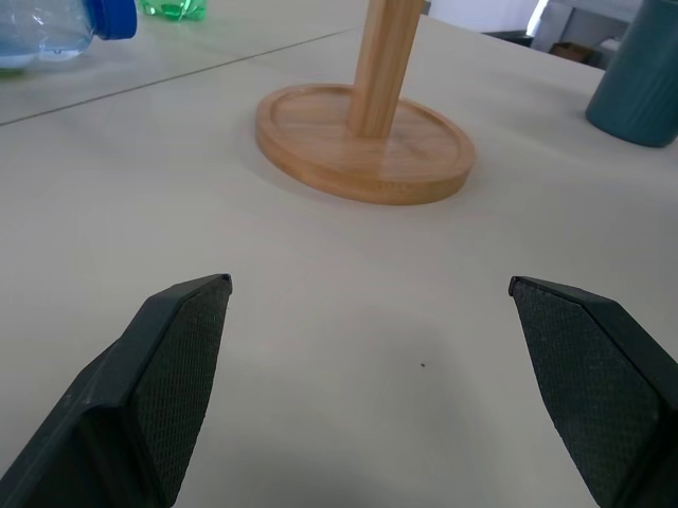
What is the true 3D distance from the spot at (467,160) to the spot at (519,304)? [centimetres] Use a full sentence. Between the spot at (467,160) and the spot at (519,304), the distance is 16.2 centimeters.
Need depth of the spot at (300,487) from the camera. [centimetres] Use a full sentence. As far as I can tell, the spot at (300,487) is 9.0 centimeters from the camera.
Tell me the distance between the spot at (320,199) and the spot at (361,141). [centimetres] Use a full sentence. The spot at (320,199) and the spot at (361,141) are 5.4 centimeters apart.
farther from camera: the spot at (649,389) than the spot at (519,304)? no
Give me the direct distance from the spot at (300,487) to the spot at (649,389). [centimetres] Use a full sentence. The 3D distance between the spot at (300,487) and the spot at (649,389) comes to 6.9 centimeters.
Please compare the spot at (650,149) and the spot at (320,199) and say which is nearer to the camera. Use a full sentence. Looking at the spot at (650,149) and the spot at (320,199), what sits nearer the lens is the spot at (320,199).
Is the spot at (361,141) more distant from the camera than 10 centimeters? yes
